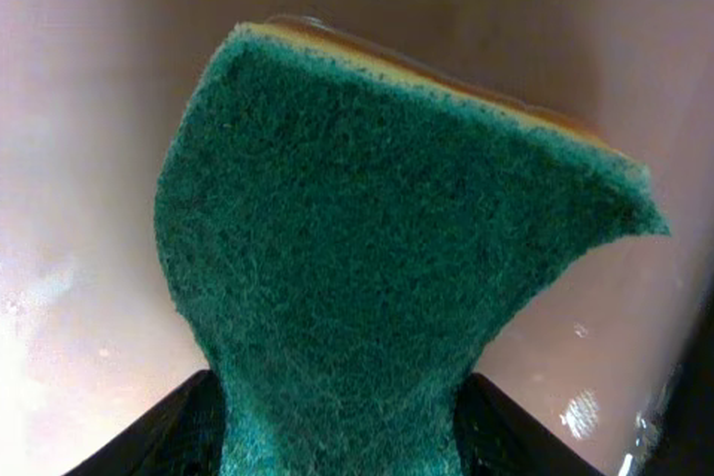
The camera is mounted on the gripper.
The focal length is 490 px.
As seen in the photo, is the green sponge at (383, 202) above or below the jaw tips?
above
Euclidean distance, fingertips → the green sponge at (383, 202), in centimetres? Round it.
5 cm
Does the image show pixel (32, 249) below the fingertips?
no
